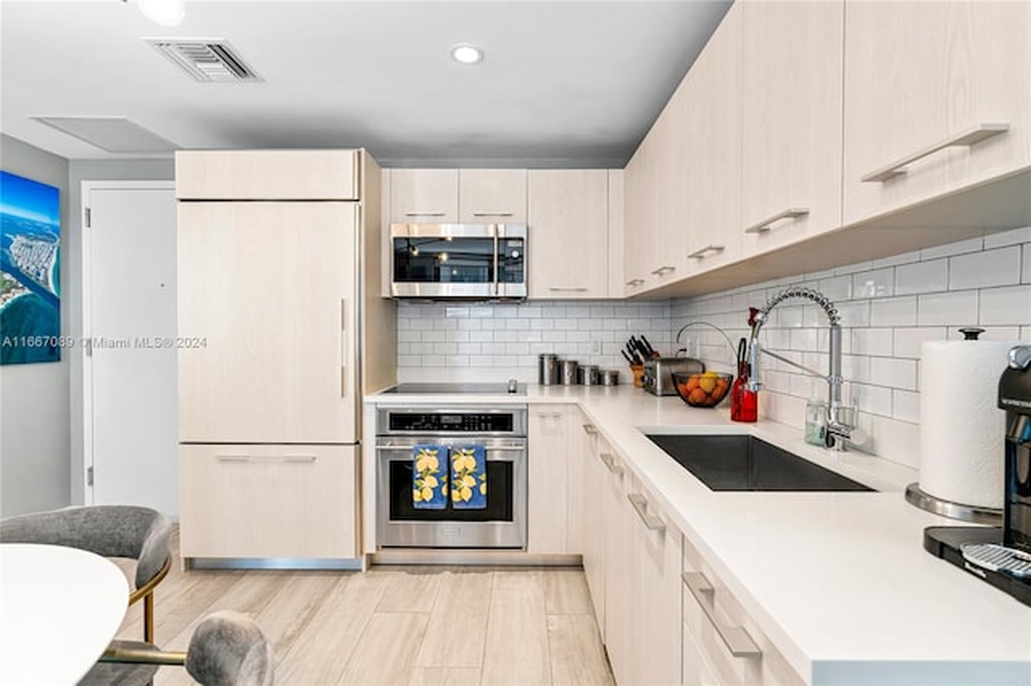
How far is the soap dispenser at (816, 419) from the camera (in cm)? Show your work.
Edges: (817, 398), (814, 446)
Real size ~ 14.1 cm
Apparent size = sqrt((817 - 814)**2 + (446 - 398)**2) = 48 px
Focal length ~ 560 px
Depth = focal length * real size / apparent size = 560 * 14.1 / 48 = 164.5 cm
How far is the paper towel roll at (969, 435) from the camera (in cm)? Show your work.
Edges: (975, 339), (954, 503)
Real size ~ 28.3 cm
Apparent size = sqrt((975 - 954)**2 + (503 - 339)**2) = 165 px
Depth = focal length * real size / apparent size = 560 * 28.3 / 165 = 96.0 cm
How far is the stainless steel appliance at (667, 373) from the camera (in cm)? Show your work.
Edges: (643, 371), (705, 371)
Real size ~ 32.7 cm
Apparent size = 705 - 643 = 62 px
Depth = focal length * real size / apparent size = 560 * 32.7 / 62 = 295.4 cm
